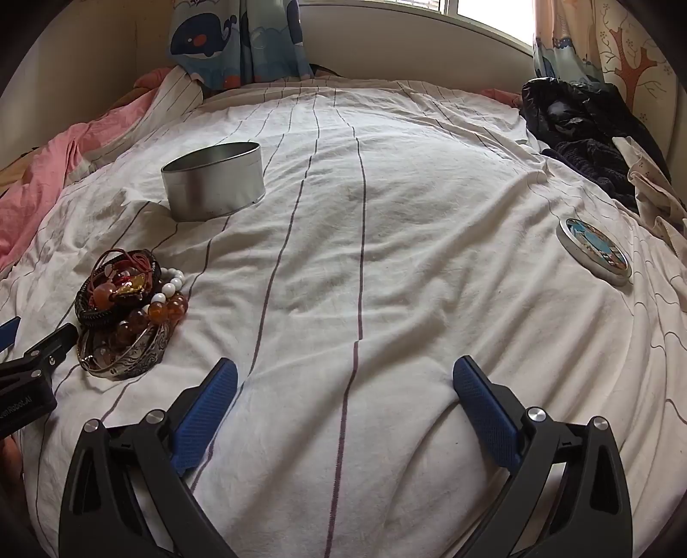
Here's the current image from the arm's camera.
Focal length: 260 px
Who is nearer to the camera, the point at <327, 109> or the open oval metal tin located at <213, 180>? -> the open oval metal tin located at <213, 180>
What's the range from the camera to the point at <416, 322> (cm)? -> ~12.7 centimetres
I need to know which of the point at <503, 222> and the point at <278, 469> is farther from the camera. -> the point at <503, 222>
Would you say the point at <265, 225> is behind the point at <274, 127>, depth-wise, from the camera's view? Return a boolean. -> false
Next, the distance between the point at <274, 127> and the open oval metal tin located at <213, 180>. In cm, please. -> ~33.7 centimetres
